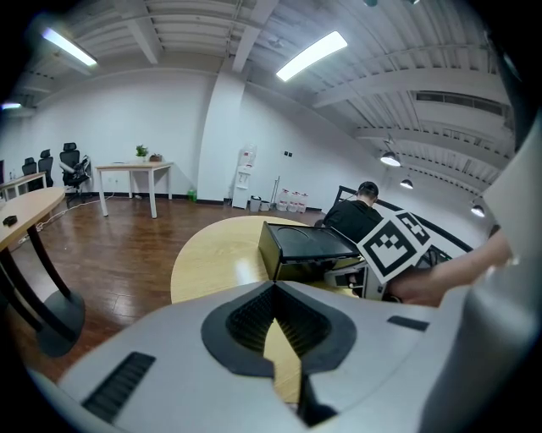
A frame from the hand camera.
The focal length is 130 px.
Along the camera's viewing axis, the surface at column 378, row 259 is 0.13 metres out.
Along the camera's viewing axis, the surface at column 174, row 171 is 2.09 metres out.
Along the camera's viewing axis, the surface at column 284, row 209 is 3.24 metres out.
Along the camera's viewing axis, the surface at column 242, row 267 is 0.28 metres out.
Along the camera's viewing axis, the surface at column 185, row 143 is 1.96 metres out.
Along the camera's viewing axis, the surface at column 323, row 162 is 3.26 metres out.
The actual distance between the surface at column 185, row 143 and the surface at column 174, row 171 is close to 0.59 metres.
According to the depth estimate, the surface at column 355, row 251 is 0.30 metres from the camera.
